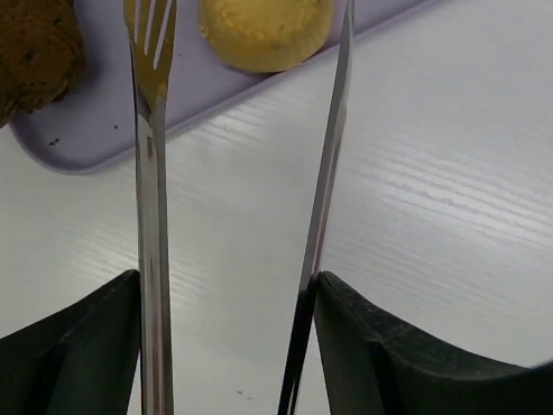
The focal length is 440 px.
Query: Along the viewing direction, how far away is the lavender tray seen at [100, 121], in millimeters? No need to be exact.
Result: 244
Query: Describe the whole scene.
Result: Two long, shiny metal utensils, one of them a fork, extend from black gripper parts at the bottom of the view. Beyond them, a pale purple tray holds a brown lumpy item on the left and a round yellow item near the middle. The tray rests on a white surface with a faint grain pattern.
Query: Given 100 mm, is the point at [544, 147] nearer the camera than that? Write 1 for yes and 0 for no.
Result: 0
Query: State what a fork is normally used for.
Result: A fork is normally used for picking up and eating food.
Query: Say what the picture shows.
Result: The picture shows a fork and another long metal utensil held by black grippers over a white surface, with a purple tray of round food-like items at the top.
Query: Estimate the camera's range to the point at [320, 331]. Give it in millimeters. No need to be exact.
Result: 143
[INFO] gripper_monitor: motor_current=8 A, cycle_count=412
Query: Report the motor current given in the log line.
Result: 8 A
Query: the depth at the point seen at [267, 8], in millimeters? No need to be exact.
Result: 207
